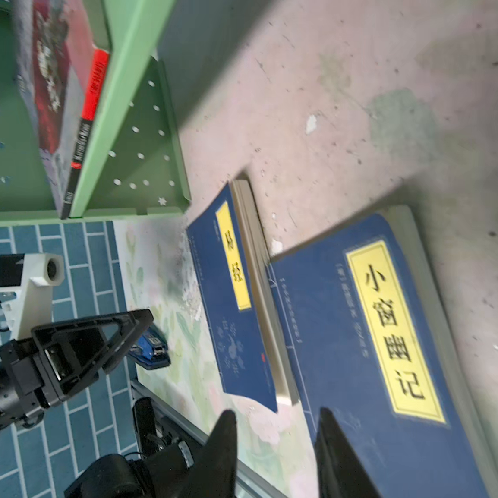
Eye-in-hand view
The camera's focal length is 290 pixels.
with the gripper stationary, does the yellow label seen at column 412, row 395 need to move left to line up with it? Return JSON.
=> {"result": true}
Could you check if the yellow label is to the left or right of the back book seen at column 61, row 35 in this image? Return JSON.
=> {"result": "right"}
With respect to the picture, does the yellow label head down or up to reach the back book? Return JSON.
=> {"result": "up"}
